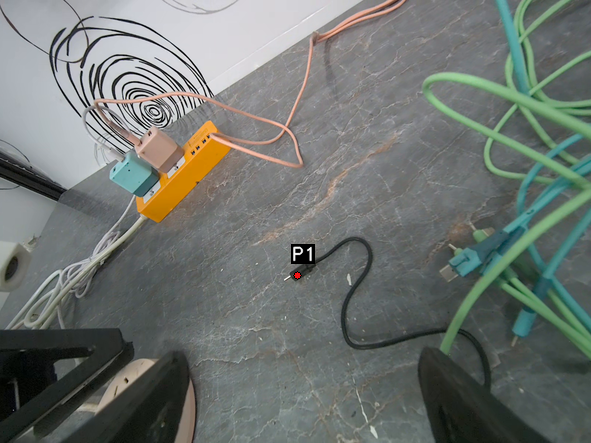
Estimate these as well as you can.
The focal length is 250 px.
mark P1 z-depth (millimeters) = 213
